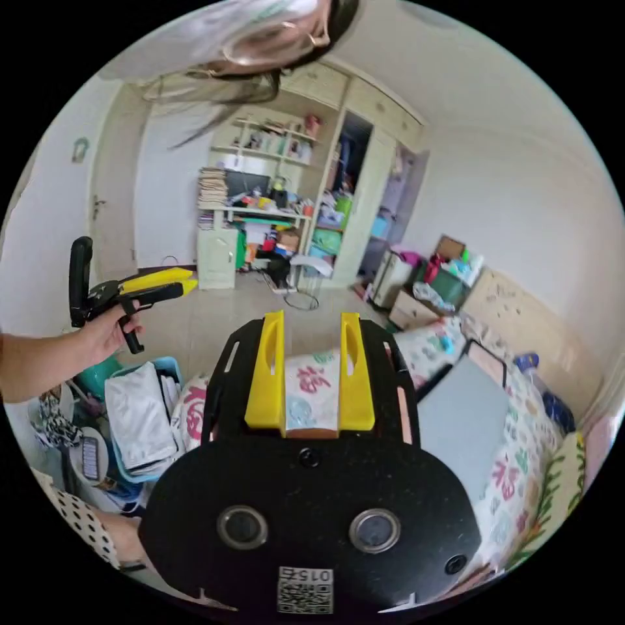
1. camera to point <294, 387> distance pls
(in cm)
42.1 centimeters.
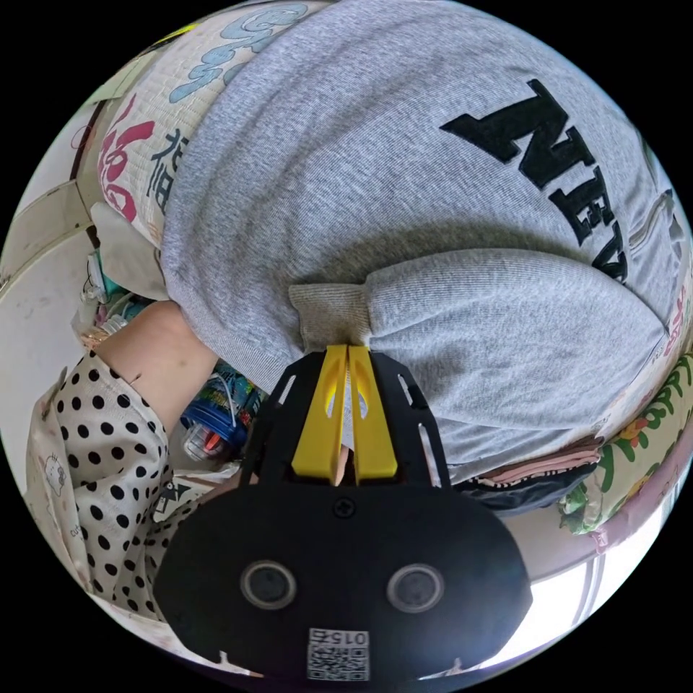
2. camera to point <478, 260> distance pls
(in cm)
10.0 centimeters.
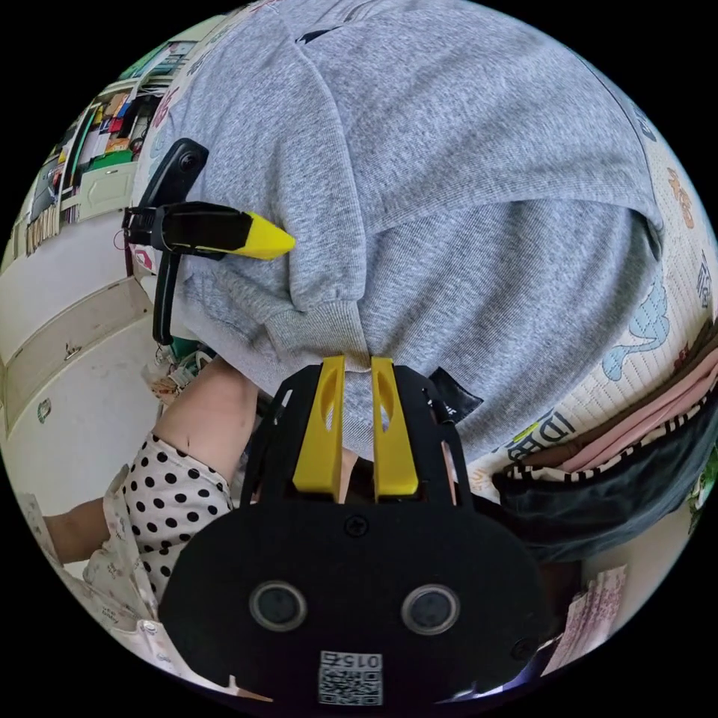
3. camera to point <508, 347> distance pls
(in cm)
13.5 centimeters.
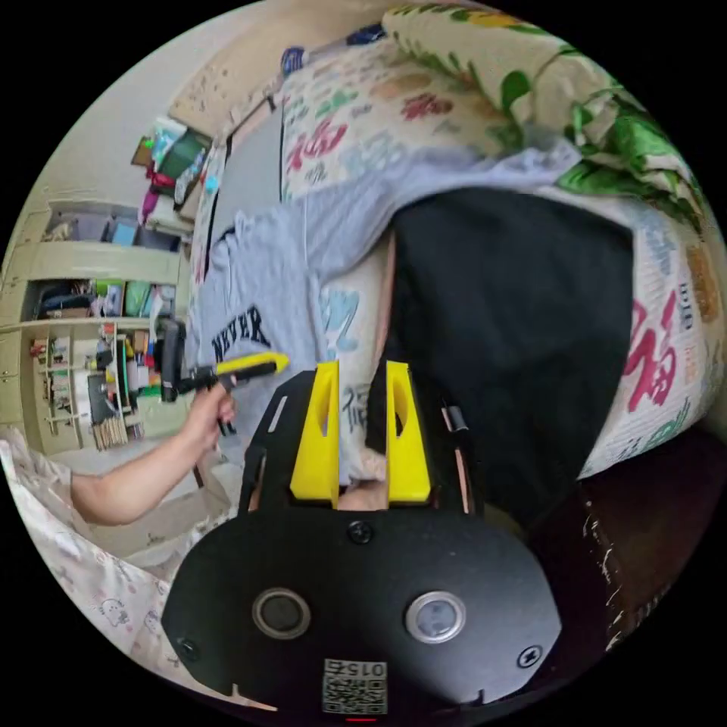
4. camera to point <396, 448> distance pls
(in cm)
7.4 centimeters.
